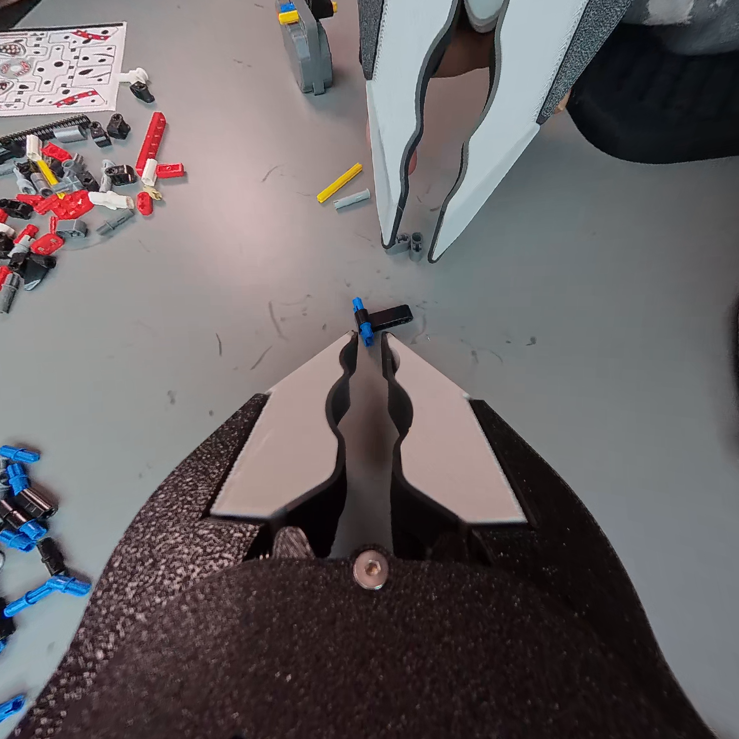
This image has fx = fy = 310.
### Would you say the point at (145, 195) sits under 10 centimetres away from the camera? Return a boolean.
False

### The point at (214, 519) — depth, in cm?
About 6.3 centimetres

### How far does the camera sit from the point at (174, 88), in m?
About 0.234 metres

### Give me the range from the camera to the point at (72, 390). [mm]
About 162 millimetres

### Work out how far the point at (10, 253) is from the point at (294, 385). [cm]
About 21.6 centimetres

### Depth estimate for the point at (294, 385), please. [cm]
About 10.1 centimetres

